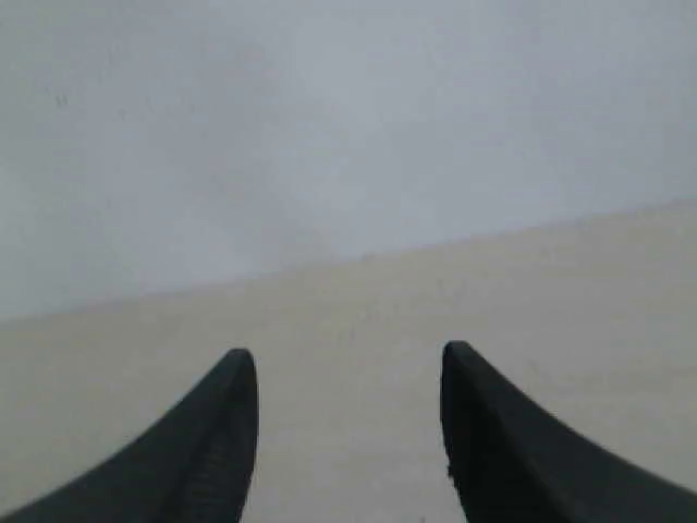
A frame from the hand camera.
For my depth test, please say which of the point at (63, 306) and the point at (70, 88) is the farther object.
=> point at (63, 306)
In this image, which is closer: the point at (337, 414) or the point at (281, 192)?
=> point at (337, 414)
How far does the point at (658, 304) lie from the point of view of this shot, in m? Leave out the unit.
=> 0.493
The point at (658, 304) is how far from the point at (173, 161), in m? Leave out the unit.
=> 0.556
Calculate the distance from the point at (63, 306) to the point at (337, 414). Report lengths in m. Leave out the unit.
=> 0.573
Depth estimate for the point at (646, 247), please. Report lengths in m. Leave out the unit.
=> 0.564
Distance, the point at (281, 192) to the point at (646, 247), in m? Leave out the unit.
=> 0.418
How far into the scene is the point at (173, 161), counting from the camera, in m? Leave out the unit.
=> 0.677
